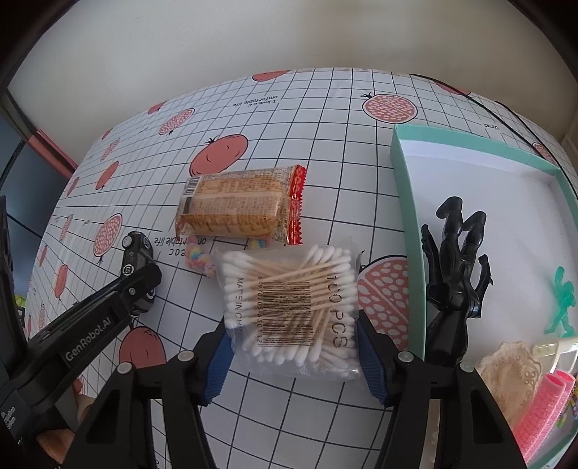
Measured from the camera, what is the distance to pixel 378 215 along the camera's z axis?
148 millimetres

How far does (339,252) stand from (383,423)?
0.109 metres

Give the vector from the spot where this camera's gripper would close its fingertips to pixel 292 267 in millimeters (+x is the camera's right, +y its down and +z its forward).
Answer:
(-1, -30, -13)

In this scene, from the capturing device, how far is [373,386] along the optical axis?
7.4 cm

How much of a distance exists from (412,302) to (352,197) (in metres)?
0.086

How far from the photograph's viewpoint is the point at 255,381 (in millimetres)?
123

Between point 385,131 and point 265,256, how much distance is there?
0.556 feet

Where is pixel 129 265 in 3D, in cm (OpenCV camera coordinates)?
(-13.1, 0.9, 14.4)

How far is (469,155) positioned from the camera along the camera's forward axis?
13.8 centimetres

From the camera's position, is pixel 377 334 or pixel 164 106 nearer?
pixel 377 334

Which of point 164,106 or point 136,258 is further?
point 164,106

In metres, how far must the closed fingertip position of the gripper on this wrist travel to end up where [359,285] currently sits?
0.044

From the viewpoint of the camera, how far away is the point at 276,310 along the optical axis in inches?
4.10

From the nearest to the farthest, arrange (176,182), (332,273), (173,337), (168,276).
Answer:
1. (332,273)
2. (173,337)
3. (168,276)
4. (176,182)

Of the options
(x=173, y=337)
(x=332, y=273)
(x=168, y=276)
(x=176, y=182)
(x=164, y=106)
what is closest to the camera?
(x=332, y=273)

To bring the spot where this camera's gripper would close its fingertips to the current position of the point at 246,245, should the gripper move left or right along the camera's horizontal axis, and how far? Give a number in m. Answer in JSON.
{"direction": "left", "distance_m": 0.035}

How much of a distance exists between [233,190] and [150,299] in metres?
0.106

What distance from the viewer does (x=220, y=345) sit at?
0.086m

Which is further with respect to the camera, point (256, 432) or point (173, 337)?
point (173, 337)

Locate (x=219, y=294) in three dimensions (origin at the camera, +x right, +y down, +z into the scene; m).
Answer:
(-0.052, 0.029, 0.151)

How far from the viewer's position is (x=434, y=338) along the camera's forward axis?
0.089 metres

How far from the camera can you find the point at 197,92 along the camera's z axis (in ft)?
1.044

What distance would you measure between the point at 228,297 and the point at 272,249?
0.036 m

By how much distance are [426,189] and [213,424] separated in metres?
0.232

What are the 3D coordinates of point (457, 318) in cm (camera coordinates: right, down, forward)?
(8.3, 3.2, 8.7)

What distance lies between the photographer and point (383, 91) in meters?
0.207

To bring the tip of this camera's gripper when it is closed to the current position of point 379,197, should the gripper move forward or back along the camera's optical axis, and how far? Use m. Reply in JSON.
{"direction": "forward", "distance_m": 0.024}
